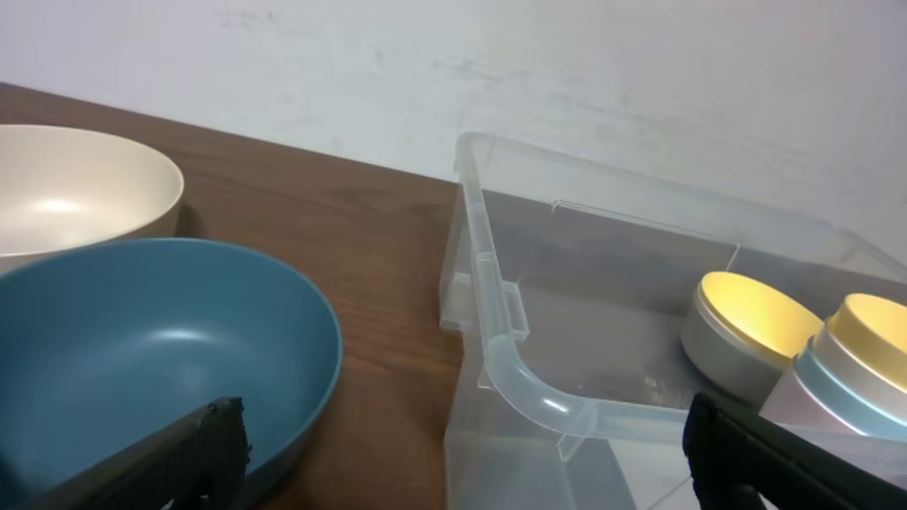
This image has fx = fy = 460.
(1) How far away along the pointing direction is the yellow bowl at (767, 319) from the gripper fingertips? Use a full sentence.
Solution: Along the gripper's pointing direction, the yellow bowl at (767, 319) lies ahead of the fingertips by 9.6 in.
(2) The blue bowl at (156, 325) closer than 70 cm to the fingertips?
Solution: yep
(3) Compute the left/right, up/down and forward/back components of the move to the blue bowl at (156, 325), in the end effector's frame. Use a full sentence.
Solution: Using the gripper's own axes, the move from the fingertips to the blue bowl at (156, 325) is 7.4 in to the left, 3.6 in down and 6.5 in forward.
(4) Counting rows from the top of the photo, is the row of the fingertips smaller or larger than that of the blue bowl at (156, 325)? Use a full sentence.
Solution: The row number is larger for the fingertips.
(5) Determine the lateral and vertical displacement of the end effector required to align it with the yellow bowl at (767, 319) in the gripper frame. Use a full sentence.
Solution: The alignment correction needed for the yellow bowl at (767, 319) in the tool frame is 10.1 in to the right and 5.5 in down.
